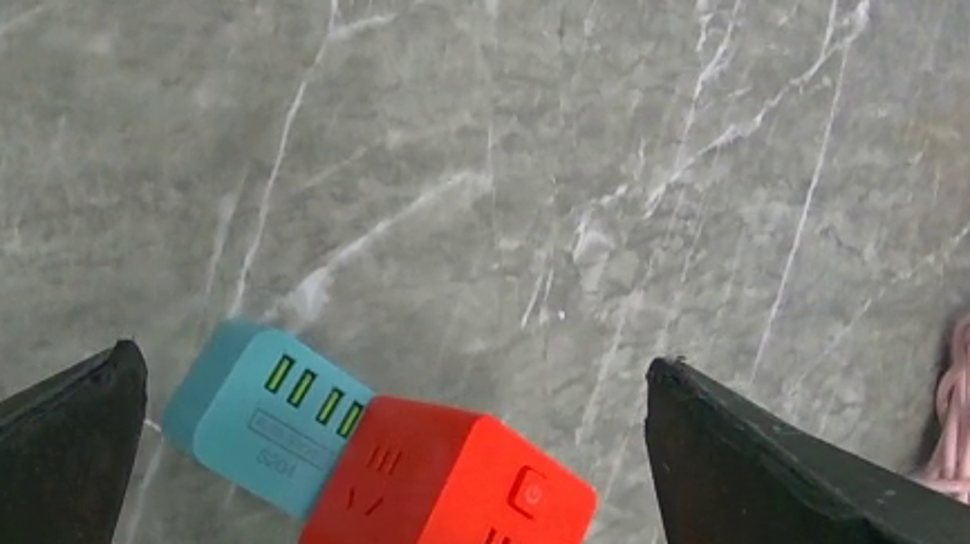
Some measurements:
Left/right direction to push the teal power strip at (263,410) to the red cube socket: right.
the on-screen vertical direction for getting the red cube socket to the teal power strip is up
